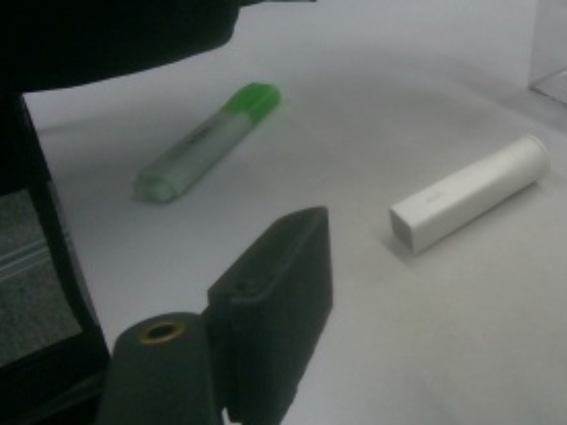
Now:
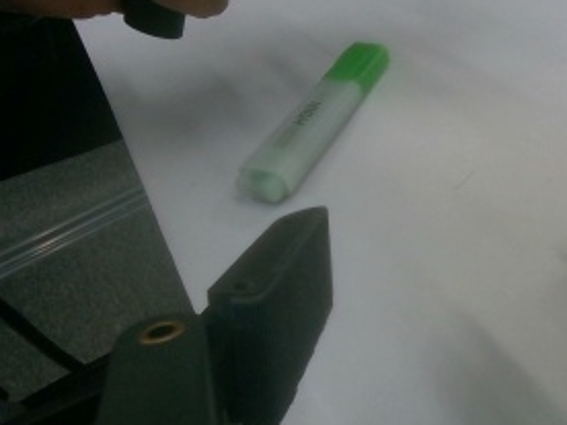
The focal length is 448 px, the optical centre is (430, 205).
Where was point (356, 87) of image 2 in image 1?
[245, 116]
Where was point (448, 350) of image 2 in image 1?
hidden
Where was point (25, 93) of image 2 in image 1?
out of view
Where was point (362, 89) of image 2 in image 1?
[251, 119]
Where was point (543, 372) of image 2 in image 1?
[341, 310]
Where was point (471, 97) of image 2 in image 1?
[339, 126]
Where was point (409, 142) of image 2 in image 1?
[282, 159]
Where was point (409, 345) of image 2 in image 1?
hidden
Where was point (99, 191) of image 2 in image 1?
[31, 231]
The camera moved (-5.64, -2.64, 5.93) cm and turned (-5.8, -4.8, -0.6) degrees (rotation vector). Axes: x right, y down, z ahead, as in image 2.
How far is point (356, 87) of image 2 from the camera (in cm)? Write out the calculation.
In image 1: (245, 116)
Lens distortion: small
Corrected for the turn = (245, 116) rotated by (5.8, 4.8, 0.6) degrees = (285, 69)
Parallax in x = 285 - 356 = -71 px
Pixels from centre = 285 - 430 = -145 px
Depth = (focal length * move right - pixels from centre * move ahead) / parallax = (448 * (-5.64) - (-145) * 5.93) / (-71) = (-2526.72 - (-859.85)) / (-71) = -1666.87 / (-71) = 23.5 cm
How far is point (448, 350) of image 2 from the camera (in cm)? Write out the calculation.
In image 1: hidden, so can't triangulate
Depth ~ 14.4 cm
